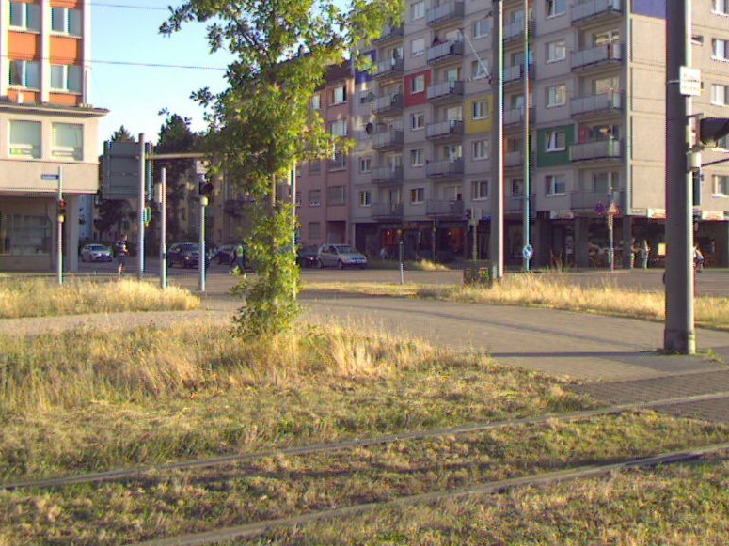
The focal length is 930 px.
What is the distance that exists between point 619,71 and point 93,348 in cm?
4972

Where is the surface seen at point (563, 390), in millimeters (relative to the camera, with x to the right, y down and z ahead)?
(1887, 1068, 9050)

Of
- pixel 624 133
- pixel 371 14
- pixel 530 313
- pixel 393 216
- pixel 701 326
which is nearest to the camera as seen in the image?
pixel 371 14

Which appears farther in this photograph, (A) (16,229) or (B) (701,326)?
(A) (16,229)

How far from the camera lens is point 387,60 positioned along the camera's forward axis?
7626cm

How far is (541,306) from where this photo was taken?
16959 millimetres

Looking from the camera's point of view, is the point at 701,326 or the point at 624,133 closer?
the point at 701,326

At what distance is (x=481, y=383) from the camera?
9.02 m

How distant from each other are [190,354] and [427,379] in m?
2.74

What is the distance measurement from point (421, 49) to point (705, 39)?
69.1ft

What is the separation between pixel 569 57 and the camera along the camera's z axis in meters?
57.9

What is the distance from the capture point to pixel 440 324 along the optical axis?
1386 centimetres

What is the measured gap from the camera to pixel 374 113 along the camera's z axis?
77.3 metres

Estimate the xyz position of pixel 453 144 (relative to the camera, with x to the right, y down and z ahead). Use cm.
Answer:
(664, -934, 6982)

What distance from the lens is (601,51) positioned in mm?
55417

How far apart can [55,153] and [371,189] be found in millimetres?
36029

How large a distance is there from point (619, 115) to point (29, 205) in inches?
1371

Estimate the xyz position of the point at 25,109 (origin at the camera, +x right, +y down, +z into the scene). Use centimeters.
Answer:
(-1681, -780, 4465)

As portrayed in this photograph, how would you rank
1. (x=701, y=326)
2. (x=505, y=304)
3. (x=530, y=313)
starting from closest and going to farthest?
1. (x=701, y=326)
2. (x=530, y=313)
3. (x=505, y=304)

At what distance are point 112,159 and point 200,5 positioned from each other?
1261 inches

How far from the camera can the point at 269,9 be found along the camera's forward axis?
10201 mm

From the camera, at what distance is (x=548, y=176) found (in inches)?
2396

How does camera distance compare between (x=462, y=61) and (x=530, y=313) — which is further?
(x=462, y=61)
